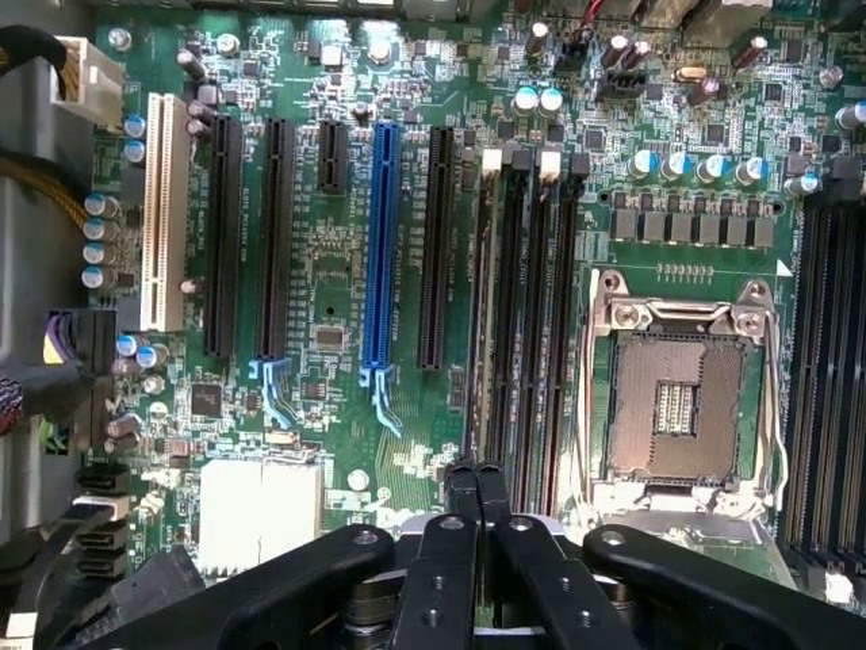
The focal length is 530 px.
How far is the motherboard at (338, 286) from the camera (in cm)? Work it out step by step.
True size ≈ 26.8 cm
Edges: (85, 284), (794, 292)
Size in the image = √((794 − 85)² + (292 − 284)²) = 709 px
Distance = focal length × true size / size in the image = 530 × 26.8 / 709 = 20.0 cm
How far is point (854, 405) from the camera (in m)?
0.201
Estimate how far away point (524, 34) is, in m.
0.199
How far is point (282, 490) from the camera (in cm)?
20.1
